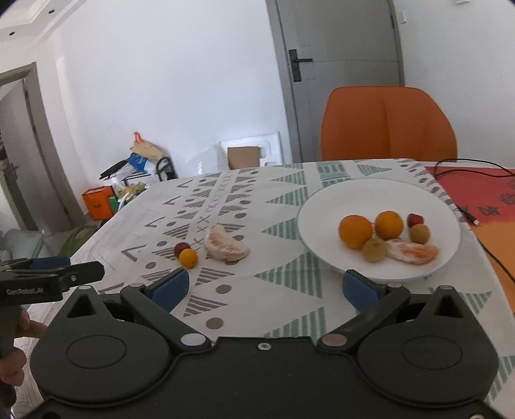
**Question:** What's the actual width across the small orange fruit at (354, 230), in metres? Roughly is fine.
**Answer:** 0.04 m

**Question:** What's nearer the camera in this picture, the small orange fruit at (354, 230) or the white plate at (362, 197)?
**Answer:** the small orange fruit

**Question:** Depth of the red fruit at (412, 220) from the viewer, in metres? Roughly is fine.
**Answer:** 0.27 m

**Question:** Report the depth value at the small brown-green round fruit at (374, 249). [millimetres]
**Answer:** 237 mm

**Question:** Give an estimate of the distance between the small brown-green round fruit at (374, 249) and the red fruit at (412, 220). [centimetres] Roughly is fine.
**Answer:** 8 cm

